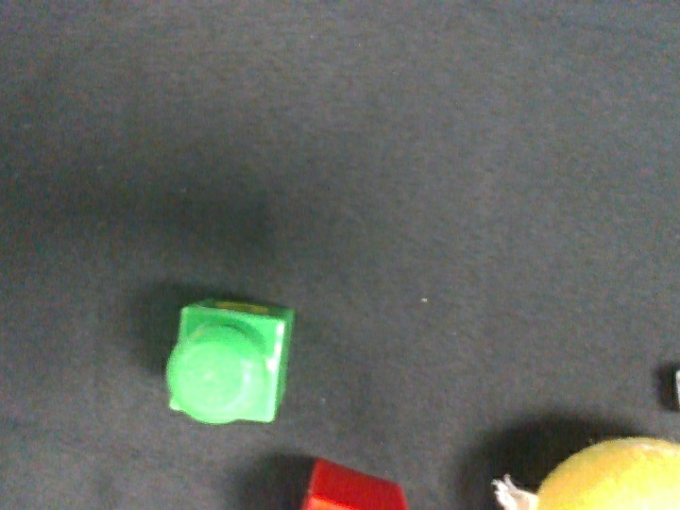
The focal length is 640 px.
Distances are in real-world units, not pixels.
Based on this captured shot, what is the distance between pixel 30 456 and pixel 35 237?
0.078 meters

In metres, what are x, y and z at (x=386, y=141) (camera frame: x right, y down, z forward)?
(0.016, -0.041, 0.230)

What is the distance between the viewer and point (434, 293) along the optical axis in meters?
0.230

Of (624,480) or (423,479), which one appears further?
(423,479)

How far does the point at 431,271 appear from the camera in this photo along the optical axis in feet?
0.755

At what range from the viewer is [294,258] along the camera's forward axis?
0.231 m

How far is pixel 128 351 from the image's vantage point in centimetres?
23.1

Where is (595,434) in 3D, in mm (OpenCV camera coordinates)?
(90, 63, 230)

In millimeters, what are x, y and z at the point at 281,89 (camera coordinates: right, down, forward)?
(-21, -59, 231)

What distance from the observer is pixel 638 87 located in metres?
0.229

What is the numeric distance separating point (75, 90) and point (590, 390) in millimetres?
211

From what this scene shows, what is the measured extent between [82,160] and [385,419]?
0.142m

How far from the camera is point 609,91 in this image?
9.03 inches

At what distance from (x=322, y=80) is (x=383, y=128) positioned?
1.08 inches

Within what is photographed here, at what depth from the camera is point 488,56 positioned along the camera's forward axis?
0.230 m

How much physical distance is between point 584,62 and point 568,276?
0.076 meters

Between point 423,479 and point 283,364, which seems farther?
point 423,479

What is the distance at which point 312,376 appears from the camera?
23.1 centimetres

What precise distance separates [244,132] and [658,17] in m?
0.151

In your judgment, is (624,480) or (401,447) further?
(401,447)

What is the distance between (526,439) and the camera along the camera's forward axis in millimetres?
230
